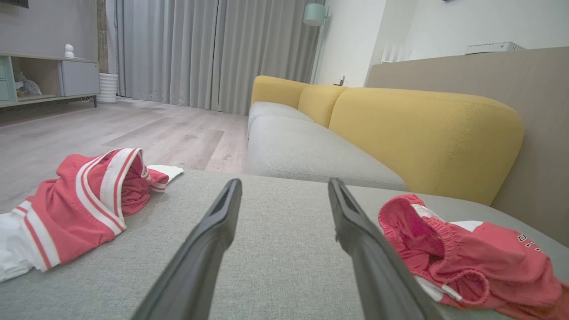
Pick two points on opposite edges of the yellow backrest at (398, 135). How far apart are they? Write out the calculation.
Actual size ≈ 110.2 cm
Opposite edges: (329, 124), (516, 156)
Apparent size = √((516 − 329)² + (156 − 124)²) = 190 px
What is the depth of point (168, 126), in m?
2.222
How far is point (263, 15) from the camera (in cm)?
324.7
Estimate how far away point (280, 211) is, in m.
0.360
